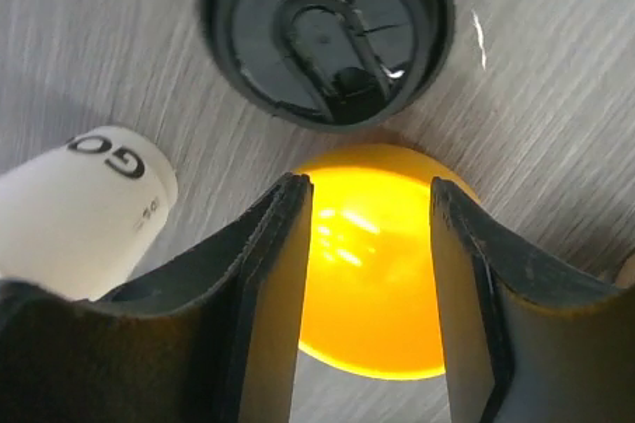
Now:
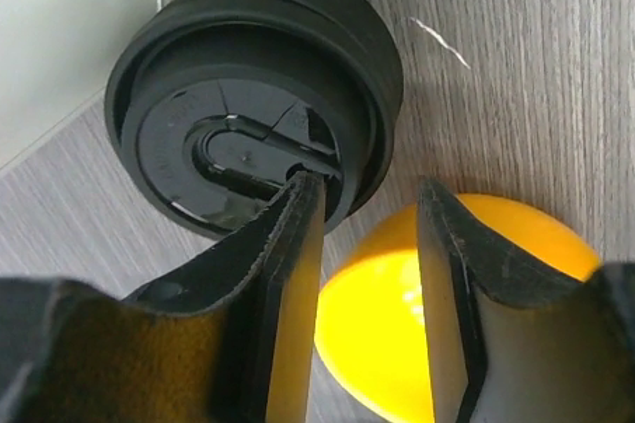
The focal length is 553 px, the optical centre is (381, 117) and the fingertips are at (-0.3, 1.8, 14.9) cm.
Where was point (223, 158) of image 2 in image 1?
[305, 32]
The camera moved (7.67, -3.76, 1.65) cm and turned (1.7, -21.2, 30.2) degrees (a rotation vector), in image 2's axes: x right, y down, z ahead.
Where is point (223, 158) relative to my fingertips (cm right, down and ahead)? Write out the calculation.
In image 1: (305, 32)
Lens distortion: small
Corrected for the turn = (305, 32) rotated by (-1.7, 21.2, -30.2) degrees = (474, 44)
Parallax in x = 474 − 223 = 251 px
Pixels from centre = 474 − 381 = 93 px
Depth = (focal length × move right − pixels from centre × move ahead) / parallax = (553 × 7.67 − 93 × 1.65) / 251 = (4241.51 − 153.45) / 251 = 4088.06 / 251 = 16.3 cm
Right of the camera = (x − centre x) × depth / focal length = (223 − 381) × 16.3 / 553 = -4.7 cm
Down from the camera = (y − centre y) × depth / focal length = (158 − 117) × 16.3 / 553 = 1.2 cm
Offset = (right, down, depth) − fingertips = (-4.7, 1.2, 16.3) − (-0.3, 1.8, 14.9) = (-4.4, -0.6, 1.4) cm
Between the fingers? maybe
